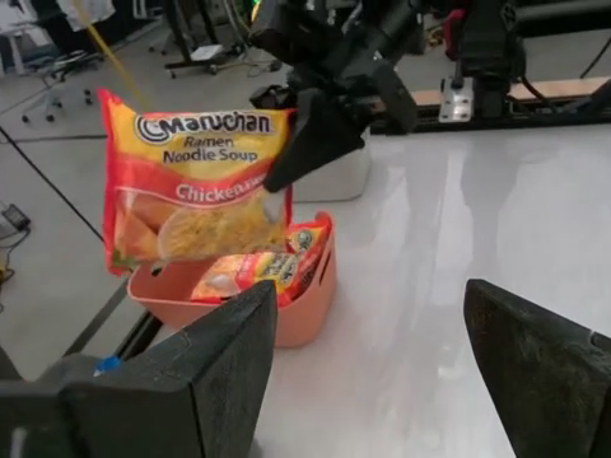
Operator: what is the distance from camera to the spot at column 98, row 316 minus the distance to the orange bin seen at column 297, row 317
Give it in feet. A rough figure will do.
Robot: 5 feet
Operator: So which is further, the orange chicken ramen packet seen at column 189, row 178 or the spot at column 17, row 277?
Robot: the spot at column 17, row 277
Operator: How far back from the lens is the spot at column 70, row 135, in feet? A rough figure will do.
Robot: 12 feet
Operator: What distance separates the spot at column 180, row 173 from the camera, in feet? A rough figure will do.
Robot: 1 foot
Operator: Which of the two, the spot at column 32, row 248 or the spot at column 586, row 180, is further from the camera?
Robot: the spot at column 32, row 248
